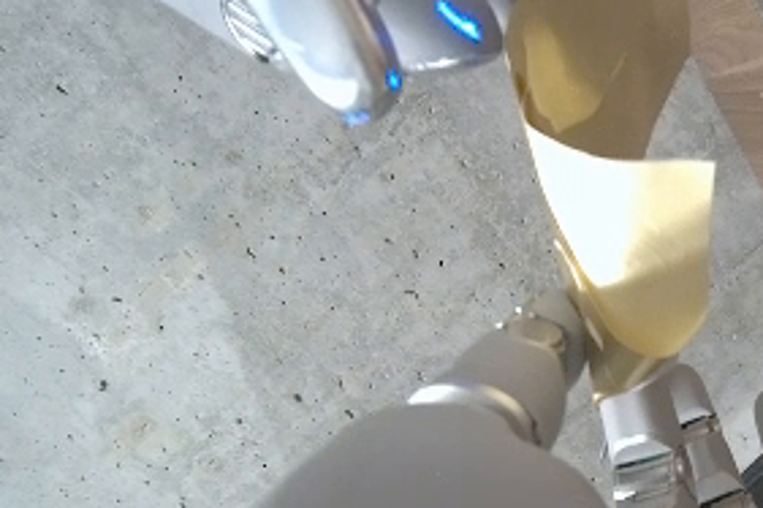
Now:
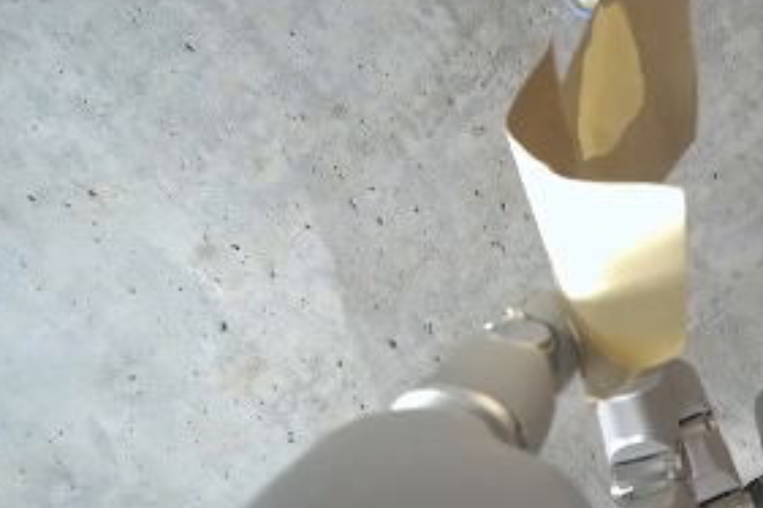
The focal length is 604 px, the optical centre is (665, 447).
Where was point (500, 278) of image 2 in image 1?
[415, 327]
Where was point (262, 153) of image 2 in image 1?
[146, 201]
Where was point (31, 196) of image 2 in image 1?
out of view
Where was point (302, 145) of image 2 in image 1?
[193, 192]
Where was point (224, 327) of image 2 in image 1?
[104, 386]
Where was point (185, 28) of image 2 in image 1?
[57, 69]
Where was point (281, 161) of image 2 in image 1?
[168, 209]
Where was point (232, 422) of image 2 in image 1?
[113, 488]
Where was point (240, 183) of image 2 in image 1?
[121, 232]
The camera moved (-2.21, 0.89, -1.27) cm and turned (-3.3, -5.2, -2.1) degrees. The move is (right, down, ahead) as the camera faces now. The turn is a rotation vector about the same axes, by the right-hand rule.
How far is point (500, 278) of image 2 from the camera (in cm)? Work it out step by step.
Match in image 1: (415, 327)
Lens distortion: small, but non-square pixels can throw off triangulation
Estimated depth ≈ 75.7 cm
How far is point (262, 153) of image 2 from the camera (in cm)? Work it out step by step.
Match in image 1: (146, 201)
Lens distortion: small, but non-square pixels can throw off triangulation
Estimated depth ≈ 66.7 cm
